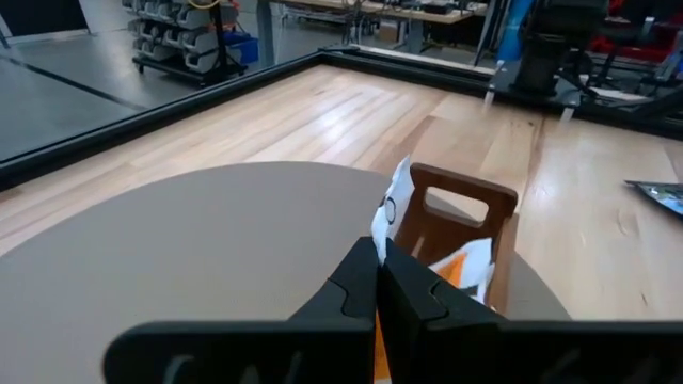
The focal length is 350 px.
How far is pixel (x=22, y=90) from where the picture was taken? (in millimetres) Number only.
2654
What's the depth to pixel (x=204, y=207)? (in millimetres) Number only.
285
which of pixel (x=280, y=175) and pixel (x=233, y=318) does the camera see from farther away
pixel (x=280, y=175)
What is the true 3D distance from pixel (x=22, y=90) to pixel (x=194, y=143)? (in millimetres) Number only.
3346
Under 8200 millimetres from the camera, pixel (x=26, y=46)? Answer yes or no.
yes
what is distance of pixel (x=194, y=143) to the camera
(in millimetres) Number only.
375
